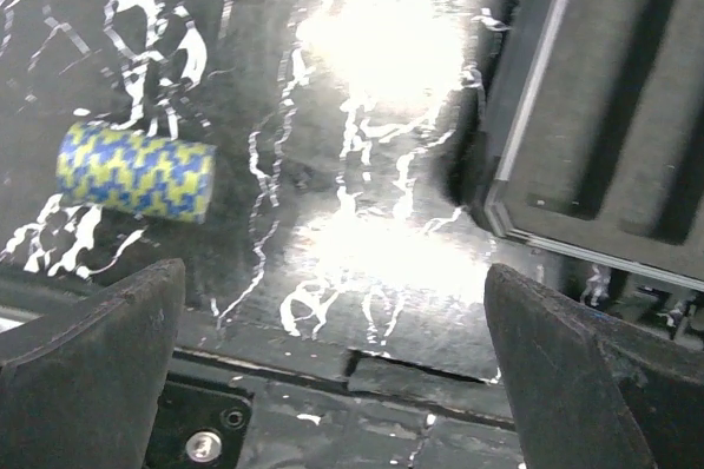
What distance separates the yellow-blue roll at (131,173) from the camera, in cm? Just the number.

23

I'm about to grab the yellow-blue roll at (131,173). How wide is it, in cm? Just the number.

4

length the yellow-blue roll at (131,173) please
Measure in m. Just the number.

0.07

